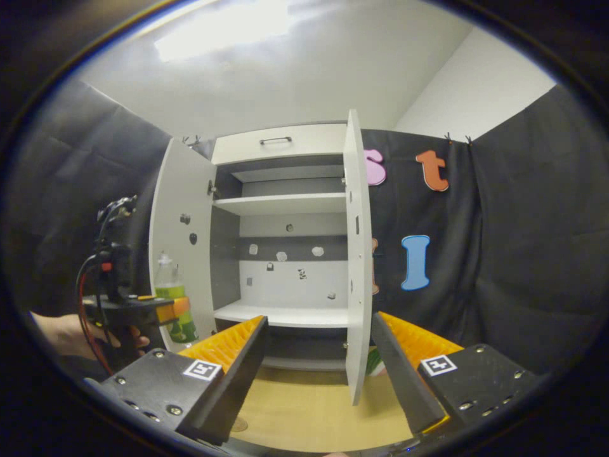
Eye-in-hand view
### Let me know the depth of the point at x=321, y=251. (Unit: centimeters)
89.4 centimeters

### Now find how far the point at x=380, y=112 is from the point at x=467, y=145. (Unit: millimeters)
1575 millimeters

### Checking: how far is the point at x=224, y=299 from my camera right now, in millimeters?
727 millimeters

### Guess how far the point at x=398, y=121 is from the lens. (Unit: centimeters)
221.8 centimeters

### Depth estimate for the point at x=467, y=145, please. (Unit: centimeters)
93.7 centimeters

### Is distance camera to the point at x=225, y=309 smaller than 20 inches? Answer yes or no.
no

